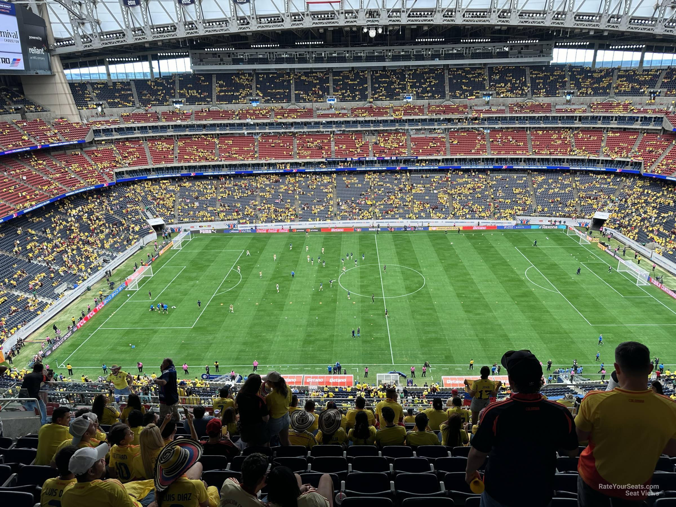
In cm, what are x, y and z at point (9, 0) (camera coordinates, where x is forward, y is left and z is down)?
(5962, 4332, -3329)

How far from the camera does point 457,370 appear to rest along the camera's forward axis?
3369cm

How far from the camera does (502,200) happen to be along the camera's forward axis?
237 ft

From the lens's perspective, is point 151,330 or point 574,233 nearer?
point 151,330

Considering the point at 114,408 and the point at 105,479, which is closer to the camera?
the point at 105,479

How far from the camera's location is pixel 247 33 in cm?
7550

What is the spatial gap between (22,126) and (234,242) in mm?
33717

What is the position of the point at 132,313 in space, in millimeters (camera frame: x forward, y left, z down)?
(44125, 20022, 5895)

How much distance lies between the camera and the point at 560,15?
6906 cm

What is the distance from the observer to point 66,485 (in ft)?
19.0

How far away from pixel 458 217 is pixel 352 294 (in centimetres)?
3055

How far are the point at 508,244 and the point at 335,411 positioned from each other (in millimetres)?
55438

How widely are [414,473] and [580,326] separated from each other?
37.5 metres

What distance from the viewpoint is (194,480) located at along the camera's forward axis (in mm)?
5445

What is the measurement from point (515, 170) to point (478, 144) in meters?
7.92

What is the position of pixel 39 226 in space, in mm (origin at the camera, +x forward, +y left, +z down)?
(54188, 35759, -3223)

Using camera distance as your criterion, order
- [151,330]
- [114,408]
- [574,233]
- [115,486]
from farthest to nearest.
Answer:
[574,233]
[151,330]
[114,408]
[115,486]

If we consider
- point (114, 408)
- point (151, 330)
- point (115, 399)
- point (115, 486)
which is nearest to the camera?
point (115, 486)

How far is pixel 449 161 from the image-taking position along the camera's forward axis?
7944 cm

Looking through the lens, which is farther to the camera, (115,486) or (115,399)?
(115,399)

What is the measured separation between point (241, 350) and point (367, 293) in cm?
1526

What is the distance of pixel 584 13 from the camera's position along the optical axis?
68.0m

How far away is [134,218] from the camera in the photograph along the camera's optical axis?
66.7 metres
